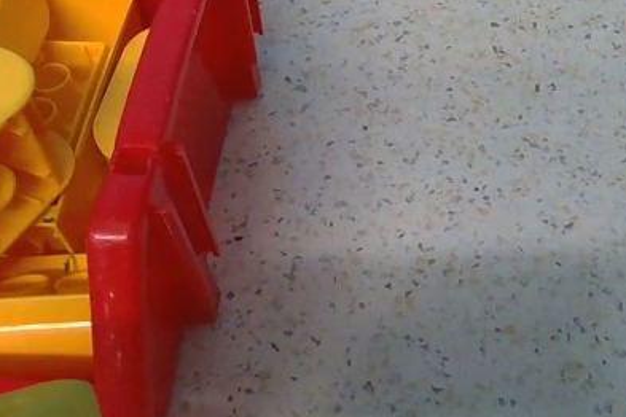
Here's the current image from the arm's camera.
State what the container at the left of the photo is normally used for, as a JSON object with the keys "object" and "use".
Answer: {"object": "plastic container", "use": "holding and storing small items"}
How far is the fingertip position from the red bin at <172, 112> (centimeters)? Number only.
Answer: 8.5
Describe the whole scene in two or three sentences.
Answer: A red plastic container on the left holds several yellow plastic pieces, some with round studs like toy building bricks, and a yellow-green piece sits near the bottom corner. The rest of the view is a pale, speckled surface, with a soft shadow across its lower part.
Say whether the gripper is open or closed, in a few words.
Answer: Can't tell; no gripper is visible.
